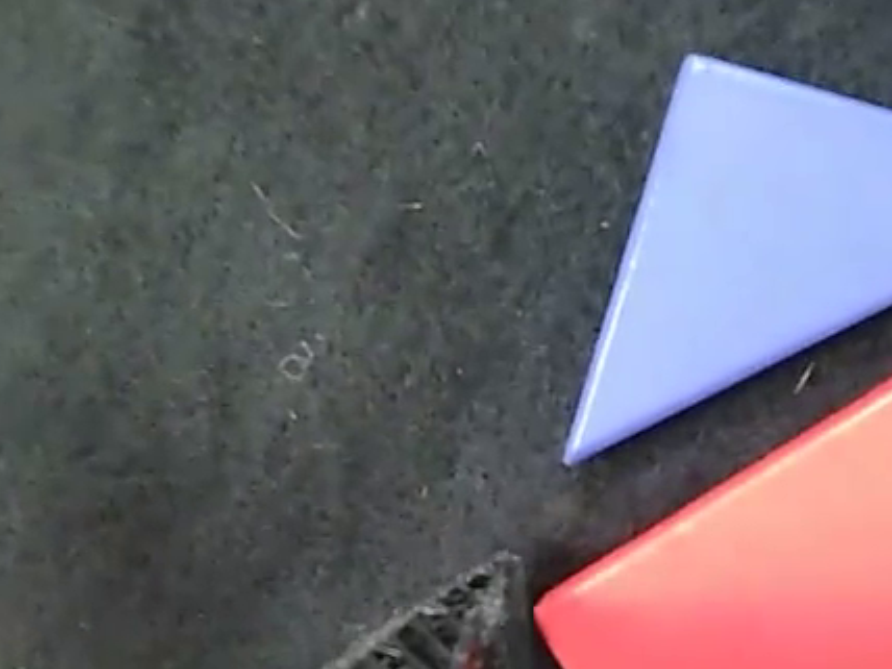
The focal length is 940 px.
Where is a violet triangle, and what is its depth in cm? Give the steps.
Location: (788, 232)
Endpoints: (710, 57), (845, 327)
Span in pixels = sqrt((845 - 710)^2 + (327 - 57)^2) = 302 px
Real span: about 3.7 cm
Depth = focal length * real span / span in pixels = 940 * 3.7 / 302 = 11.5 cm
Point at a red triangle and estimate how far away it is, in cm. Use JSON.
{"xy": [799, 640], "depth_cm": 12.2}
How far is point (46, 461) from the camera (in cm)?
14.6
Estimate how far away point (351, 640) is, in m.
0.140
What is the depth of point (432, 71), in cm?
12.7
